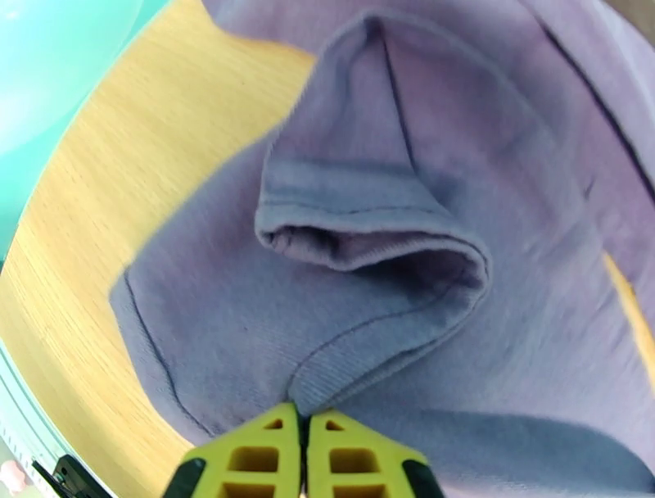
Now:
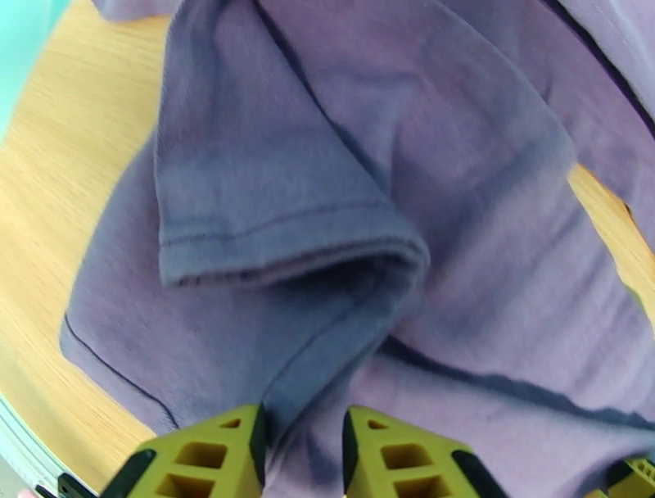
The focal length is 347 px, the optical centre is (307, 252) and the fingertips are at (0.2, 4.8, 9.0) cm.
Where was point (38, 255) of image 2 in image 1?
[105, 238]
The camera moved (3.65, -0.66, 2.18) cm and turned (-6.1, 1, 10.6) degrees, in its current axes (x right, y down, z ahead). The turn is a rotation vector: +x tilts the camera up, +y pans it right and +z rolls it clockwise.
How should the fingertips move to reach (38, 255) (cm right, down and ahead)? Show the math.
Match in image 1: (105, 238)
Lens distortion: too large to triangulate
Depth by eye ~ 16.2 cm
Right of the camera ~ -16.7 cm
Down from the camera ~ 0.2 cm
Offset = (right, down, depth) - fingertips = (-16.7, 0.2, 16.2) - (0.2, 4.8, 9.0) = (-16.9, -4.6, 7.2) cm
Between the fingers? no
